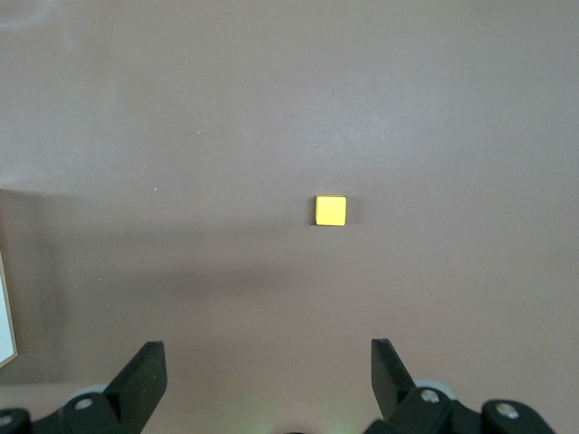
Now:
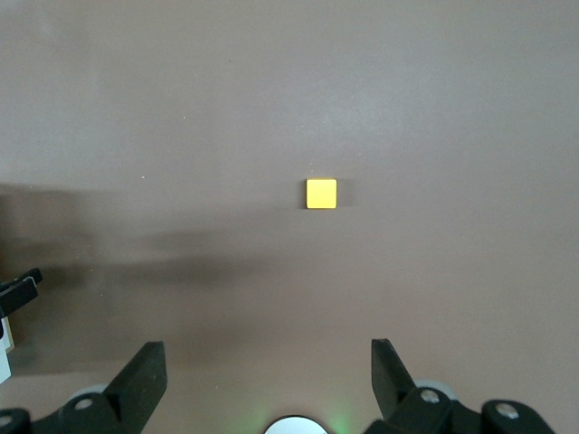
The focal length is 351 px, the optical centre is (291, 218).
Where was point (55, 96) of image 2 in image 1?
[74, 107]
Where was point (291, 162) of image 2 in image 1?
[302, 179]
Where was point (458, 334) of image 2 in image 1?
[463, 356]
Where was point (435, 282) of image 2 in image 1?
[441, 302]
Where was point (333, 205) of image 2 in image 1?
[342, 222]
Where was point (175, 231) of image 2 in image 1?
[184, 243]
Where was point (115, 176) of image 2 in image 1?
[128, 187]
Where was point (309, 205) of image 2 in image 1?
[319, 222]
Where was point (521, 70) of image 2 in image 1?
[527, 98]
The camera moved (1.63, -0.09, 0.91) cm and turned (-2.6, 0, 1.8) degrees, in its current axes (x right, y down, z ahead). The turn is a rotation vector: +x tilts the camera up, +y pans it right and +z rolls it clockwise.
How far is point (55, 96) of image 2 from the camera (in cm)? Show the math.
Same point in image 1: (74, 107)
Lens distortion: small
Without the rotation = (74, 107) rotated by (2.6, 0, -1.8) degrees = (67, 96)
Parallax in x = 67 − 55 = 12 px
Pixels from centre = 67 − 291 = -224 px
Depth = (focal length × move right − pixels from centre × move ahead) ÷ parallax = (351 × 1.63 − (-224) × 0.91) ÷ 12 = (572.13 − (-203.84)) ÷ 12 = 775.97 ÷ 12 = 64.7 cm
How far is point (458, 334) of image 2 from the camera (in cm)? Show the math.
Same point in image 1: (463, 356)
Lens distortion: small
Without the rotation = (463, 356) rotated by (2.6, 0, -1.8) degrees = (464, 333)
Parallax in x = 464 − 458 = 6 px, too small to triangulate
Depth by eye ≈ 69.9 cm
